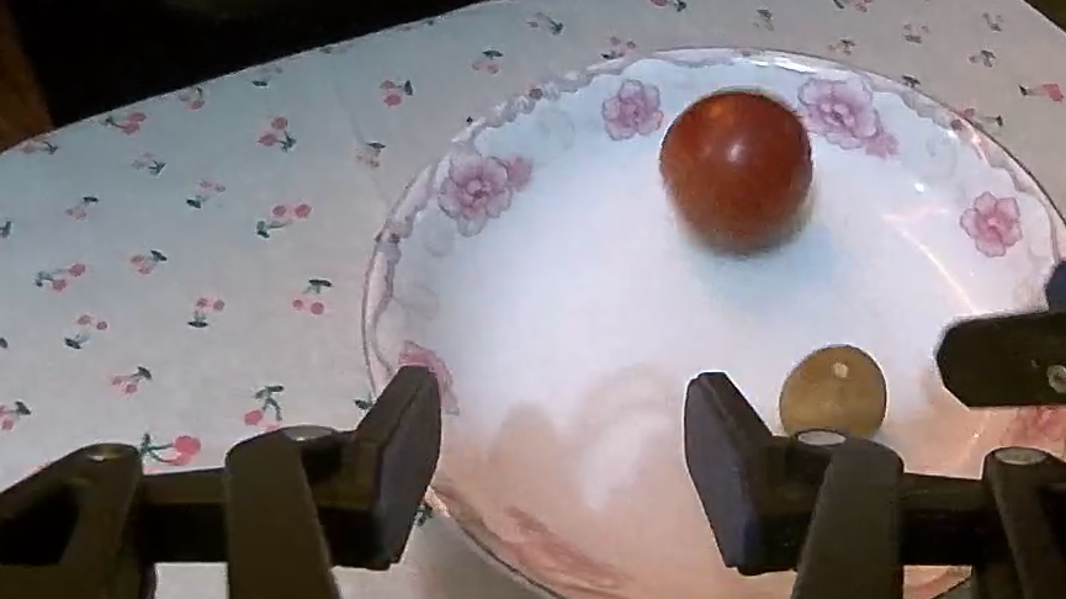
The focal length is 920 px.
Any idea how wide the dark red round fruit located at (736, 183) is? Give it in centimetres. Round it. about 4 cm
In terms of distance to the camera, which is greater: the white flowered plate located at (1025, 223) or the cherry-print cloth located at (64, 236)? the cherry-print cloth
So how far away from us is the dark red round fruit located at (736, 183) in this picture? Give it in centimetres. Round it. about 24 cm
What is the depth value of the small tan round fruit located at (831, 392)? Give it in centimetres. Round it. about 19 cm
